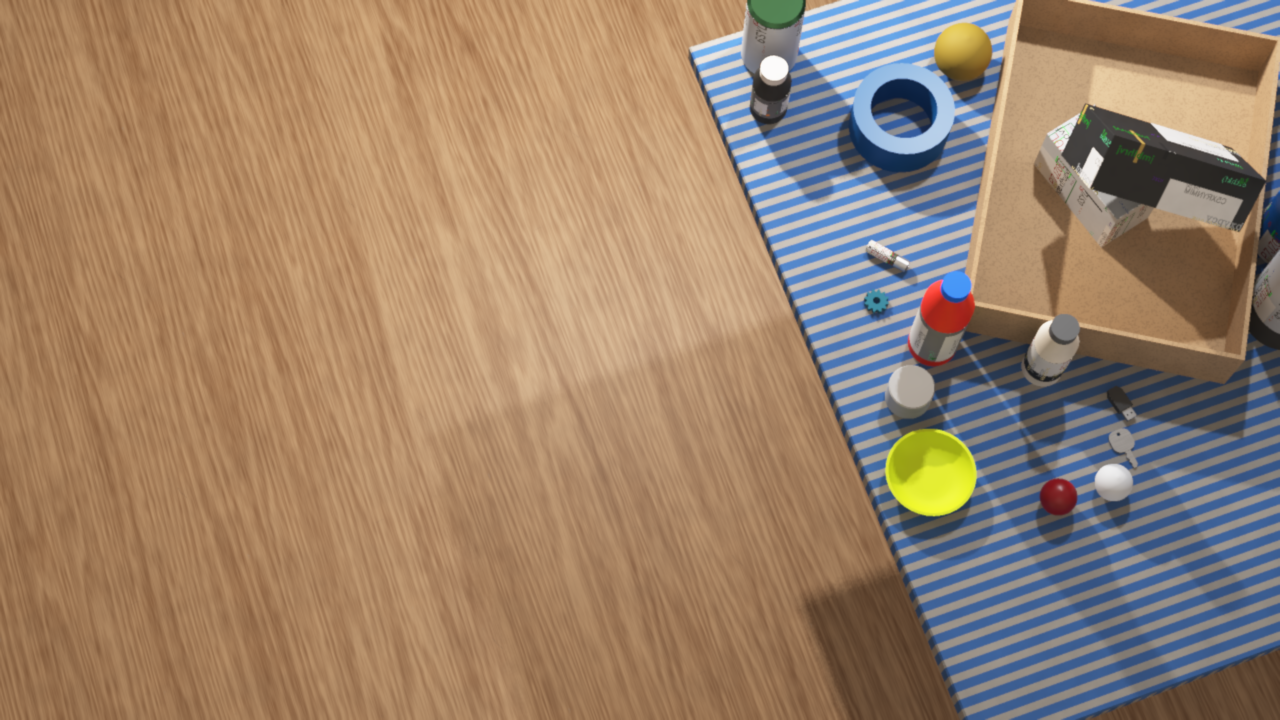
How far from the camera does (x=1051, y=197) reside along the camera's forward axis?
2.23 metres

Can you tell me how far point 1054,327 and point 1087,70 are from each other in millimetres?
398

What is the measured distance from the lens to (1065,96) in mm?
2274

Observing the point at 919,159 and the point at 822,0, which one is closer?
the point at 919,159

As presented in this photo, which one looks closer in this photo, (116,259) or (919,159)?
(919,159)

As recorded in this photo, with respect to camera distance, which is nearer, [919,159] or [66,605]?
[919,159]

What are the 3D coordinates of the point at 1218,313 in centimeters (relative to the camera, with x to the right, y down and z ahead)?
(64.5, -5.2, 218.1)

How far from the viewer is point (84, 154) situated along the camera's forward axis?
10.102 ft

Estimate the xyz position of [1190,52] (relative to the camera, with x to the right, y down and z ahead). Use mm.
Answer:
(642, -358, 2281)

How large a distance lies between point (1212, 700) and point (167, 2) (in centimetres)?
194.7

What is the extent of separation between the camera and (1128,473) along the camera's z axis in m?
2.08

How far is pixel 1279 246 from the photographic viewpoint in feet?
7.08

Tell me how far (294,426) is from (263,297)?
0.710 feet

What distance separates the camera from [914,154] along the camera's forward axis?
7.216 ft

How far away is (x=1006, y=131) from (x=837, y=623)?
0.87 m

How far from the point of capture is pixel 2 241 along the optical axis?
3026mm

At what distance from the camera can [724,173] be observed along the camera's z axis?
3.08 metres
